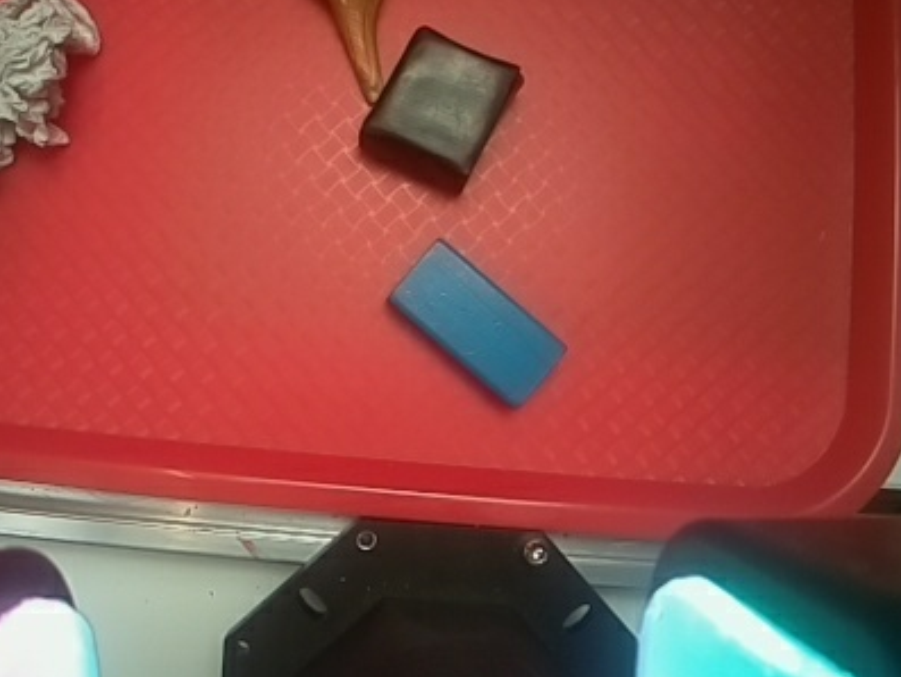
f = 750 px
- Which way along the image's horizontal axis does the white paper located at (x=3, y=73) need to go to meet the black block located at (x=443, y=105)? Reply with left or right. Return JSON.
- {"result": "right"}
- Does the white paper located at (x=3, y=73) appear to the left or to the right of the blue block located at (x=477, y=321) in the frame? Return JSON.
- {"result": "left"}
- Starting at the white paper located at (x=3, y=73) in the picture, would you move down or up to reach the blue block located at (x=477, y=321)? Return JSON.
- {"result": "down"}
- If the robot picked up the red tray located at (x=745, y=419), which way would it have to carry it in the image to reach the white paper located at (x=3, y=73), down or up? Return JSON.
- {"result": "up"}
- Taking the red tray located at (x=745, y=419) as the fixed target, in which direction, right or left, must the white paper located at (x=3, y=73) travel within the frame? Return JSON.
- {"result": "right"}
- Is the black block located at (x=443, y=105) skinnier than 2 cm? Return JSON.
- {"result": false}
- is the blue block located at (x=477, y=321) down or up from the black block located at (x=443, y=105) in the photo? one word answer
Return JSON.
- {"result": "down"}
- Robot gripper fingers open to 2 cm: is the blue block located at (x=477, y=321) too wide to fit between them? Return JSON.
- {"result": true}
